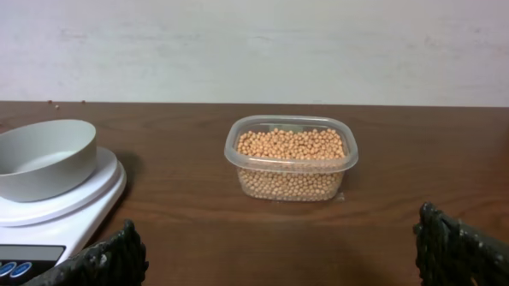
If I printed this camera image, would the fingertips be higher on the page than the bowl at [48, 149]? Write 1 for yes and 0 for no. 0
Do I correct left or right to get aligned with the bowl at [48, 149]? Left
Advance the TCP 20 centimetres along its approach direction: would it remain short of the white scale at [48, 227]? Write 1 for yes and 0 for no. 0
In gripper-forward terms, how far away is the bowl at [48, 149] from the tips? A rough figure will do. 0.25 metres
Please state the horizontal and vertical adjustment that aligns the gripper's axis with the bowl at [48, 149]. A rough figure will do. Left 0.29 metres and down 0.08 metres
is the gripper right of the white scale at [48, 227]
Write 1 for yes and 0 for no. 1
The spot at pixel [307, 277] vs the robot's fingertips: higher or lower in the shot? Lower
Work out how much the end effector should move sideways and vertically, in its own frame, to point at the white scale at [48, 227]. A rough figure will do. Left 0.23 metres and down 0.13 metres
